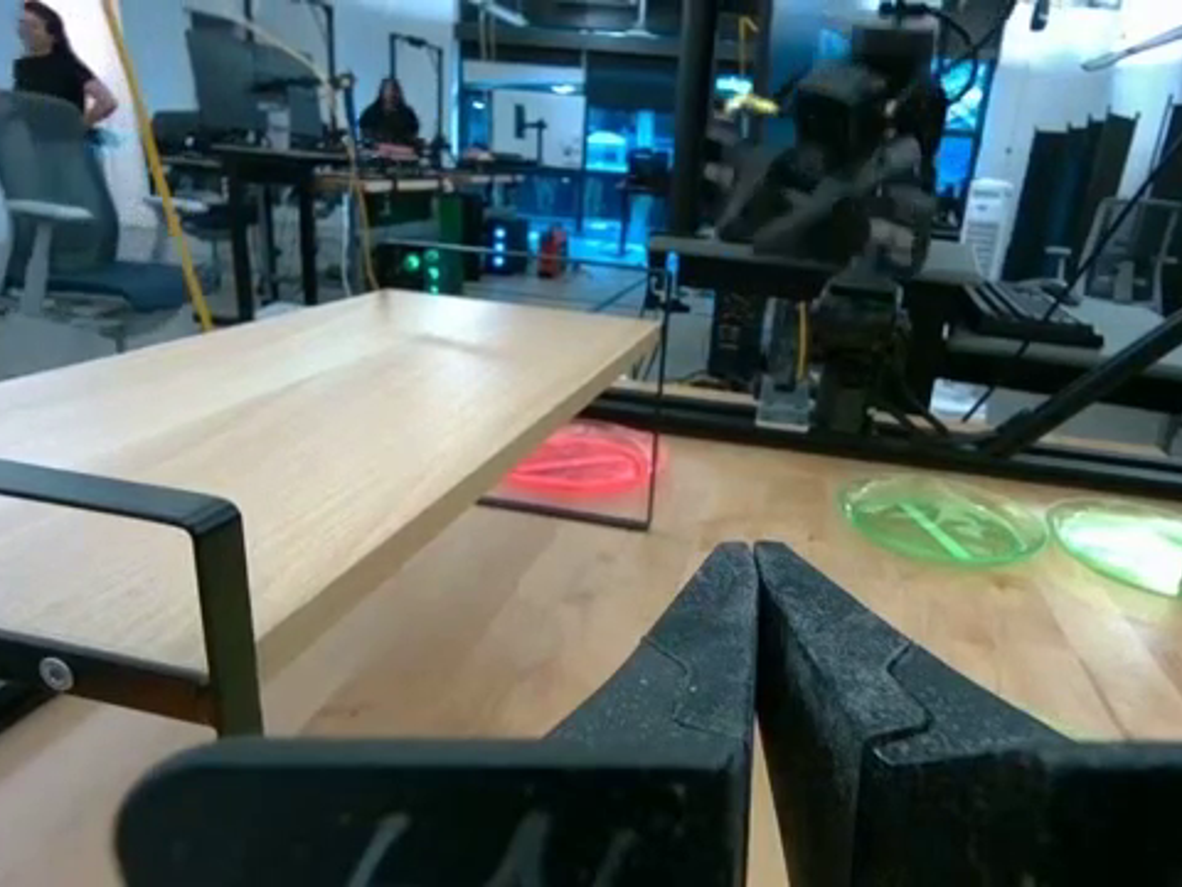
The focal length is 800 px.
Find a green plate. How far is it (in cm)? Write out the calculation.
Location: (939, 521)
Edges: (841, 504), (1045, 538)
Apparent size = √((1045 - 841)² + (538 - 504)²) = 207 px
Physical size ≈ 15.6 cm
Depth = focal length · physical size / apparent size = 800 · 15.6 / 207 = 60.3 cm
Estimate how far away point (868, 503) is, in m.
0.641
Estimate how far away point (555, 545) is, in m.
0.535
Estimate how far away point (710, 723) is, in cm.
6.1
